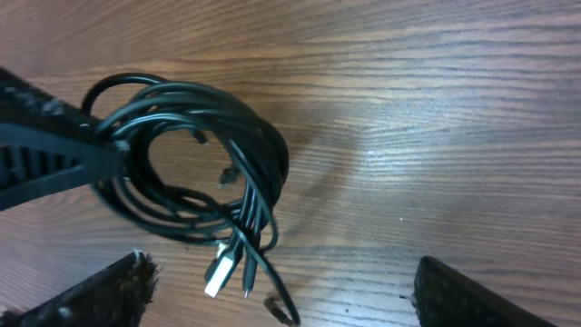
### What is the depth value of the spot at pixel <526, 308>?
18.8 centimeters.

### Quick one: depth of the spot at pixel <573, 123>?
17.7 centimeters.

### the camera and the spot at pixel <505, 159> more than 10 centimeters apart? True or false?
True.

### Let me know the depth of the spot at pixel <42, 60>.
41.8 centimeters.

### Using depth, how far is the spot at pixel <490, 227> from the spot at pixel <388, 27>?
15.9 centimeters.

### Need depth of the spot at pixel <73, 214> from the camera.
39.6 centimeters.

